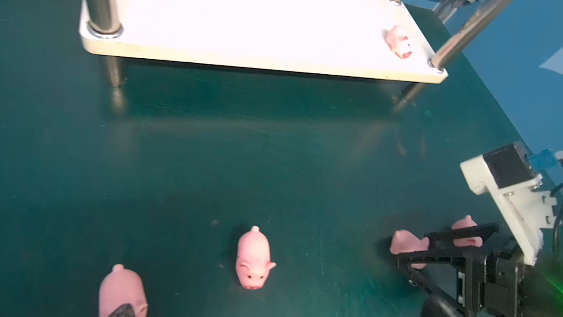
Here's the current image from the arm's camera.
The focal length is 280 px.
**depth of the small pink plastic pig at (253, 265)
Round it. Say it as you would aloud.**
Twenty-five centimetres

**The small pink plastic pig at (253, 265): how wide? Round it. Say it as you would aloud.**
Three centimetres

